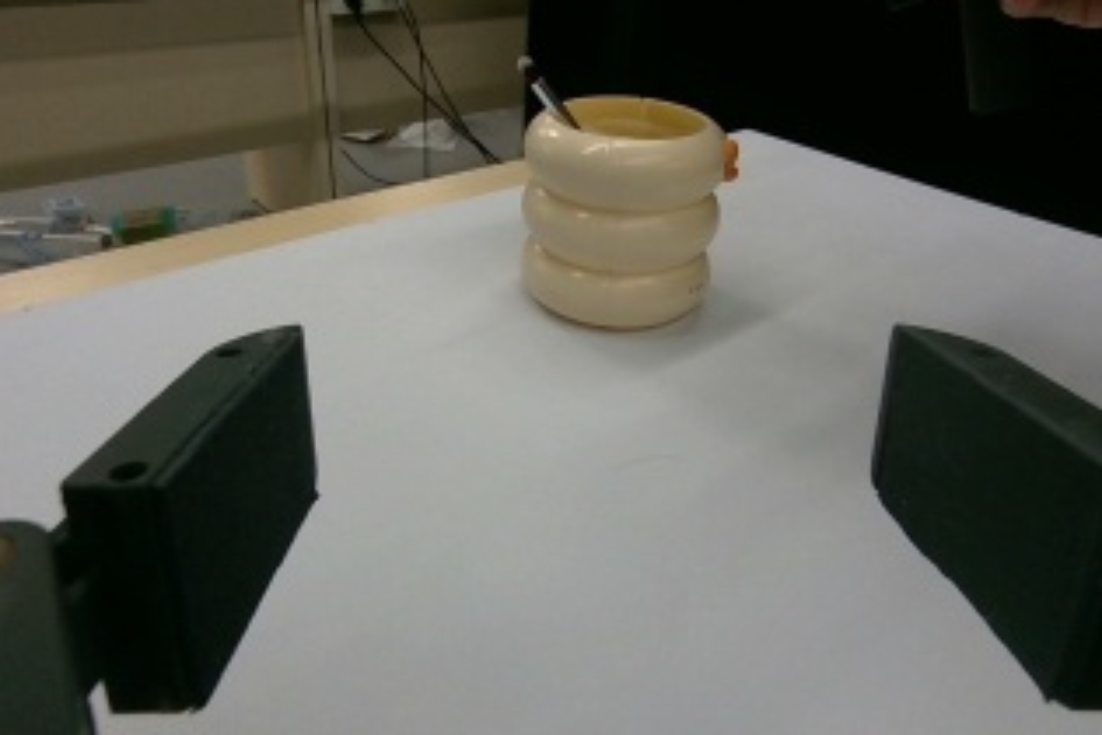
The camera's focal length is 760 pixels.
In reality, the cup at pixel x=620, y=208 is 9.8 cm wide.
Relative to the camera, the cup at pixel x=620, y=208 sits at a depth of 35.7 cm.
